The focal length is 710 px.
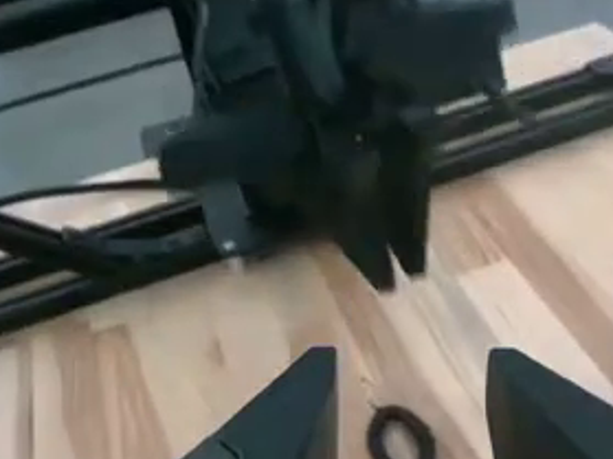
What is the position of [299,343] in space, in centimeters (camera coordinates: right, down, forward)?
(-0.4, 7.9, 49.3)

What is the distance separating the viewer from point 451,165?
0.597m

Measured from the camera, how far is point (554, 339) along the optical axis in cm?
45.5

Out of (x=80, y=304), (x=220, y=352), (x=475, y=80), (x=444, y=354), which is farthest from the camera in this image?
(x=80, y=304)

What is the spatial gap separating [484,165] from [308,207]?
12.15 inches

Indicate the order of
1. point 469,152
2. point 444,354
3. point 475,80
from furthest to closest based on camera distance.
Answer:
1. point 469,152
2. point 444,354
3. point 475,80

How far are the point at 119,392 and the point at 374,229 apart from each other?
240mm

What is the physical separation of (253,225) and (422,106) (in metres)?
0.273

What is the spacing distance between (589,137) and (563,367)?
10.21 inches

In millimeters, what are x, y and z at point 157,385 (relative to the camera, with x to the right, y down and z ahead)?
(-100, 106, 486)

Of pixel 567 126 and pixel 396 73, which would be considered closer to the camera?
pixel 396 73

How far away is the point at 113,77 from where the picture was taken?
2.806 m

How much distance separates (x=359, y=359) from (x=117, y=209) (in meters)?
0.280

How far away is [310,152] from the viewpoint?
31.1 cm

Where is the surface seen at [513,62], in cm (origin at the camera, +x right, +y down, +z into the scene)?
(21.1, -17.0, 72.2)

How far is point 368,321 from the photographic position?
49.6 centimetres

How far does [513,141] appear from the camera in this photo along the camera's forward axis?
23.86 inches

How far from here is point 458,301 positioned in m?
0.495

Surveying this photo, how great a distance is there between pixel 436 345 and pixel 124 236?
0.898 ft

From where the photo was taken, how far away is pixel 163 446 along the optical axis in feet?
1.465

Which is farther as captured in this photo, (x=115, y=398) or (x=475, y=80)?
(x=115, y=398)

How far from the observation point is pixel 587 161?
58.9cm

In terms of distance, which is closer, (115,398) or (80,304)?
(115,398)
